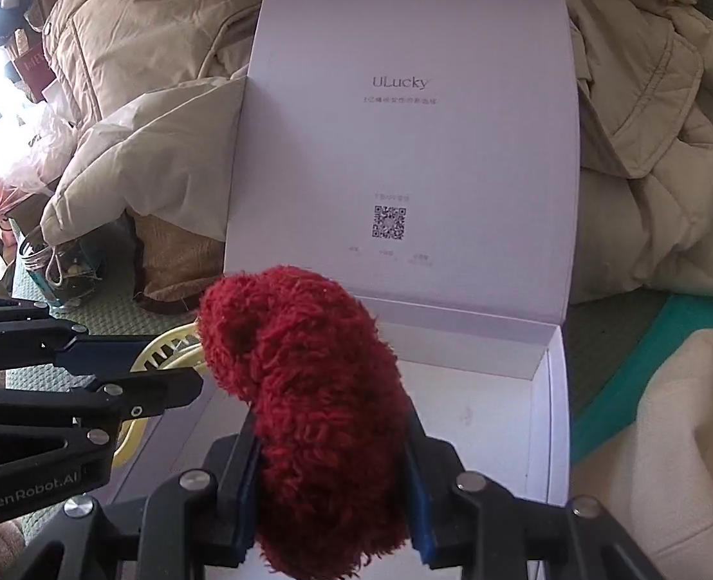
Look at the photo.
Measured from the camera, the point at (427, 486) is 7.7 centimetres away.
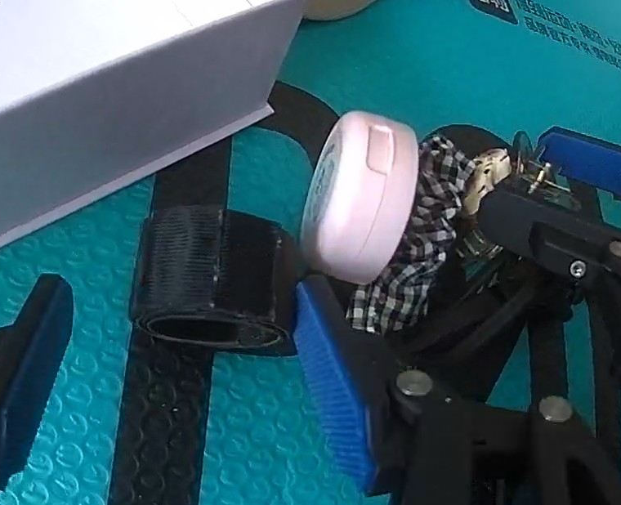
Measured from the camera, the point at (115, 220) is 16.4 centimetres away.
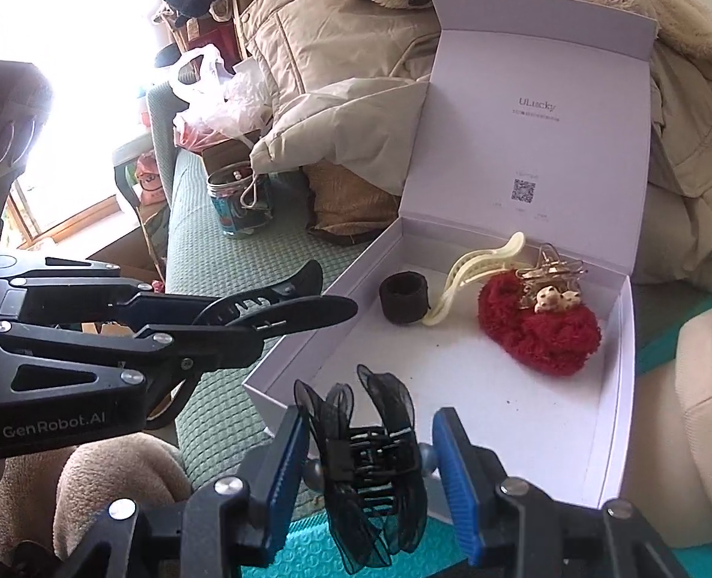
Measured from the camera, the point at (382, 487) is 10.4 centimetres away.
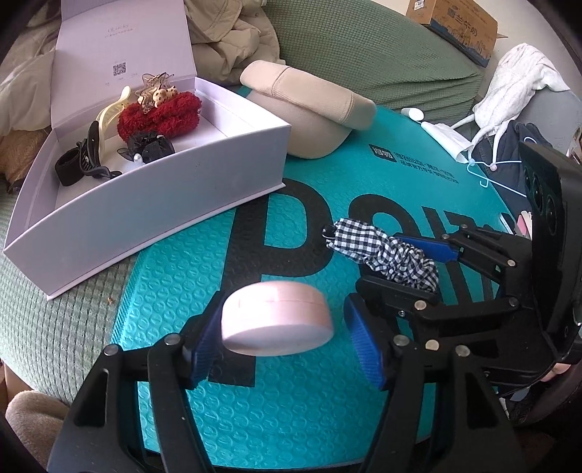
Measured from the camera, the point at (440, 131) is 48.4 centimetres away.
